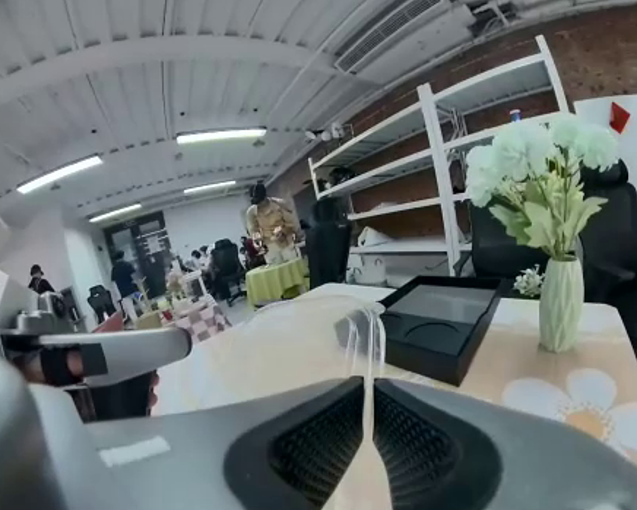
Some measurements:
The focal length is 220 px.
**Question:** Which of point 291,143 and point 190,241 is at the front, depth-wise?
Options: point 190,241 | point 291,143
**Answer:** point 291,143

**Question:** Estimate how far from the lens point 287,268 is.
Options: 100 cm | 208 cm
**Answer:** 208 cm

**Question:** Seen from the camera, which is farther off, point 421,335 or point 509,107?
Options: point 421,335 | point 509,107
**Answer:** point 509,107

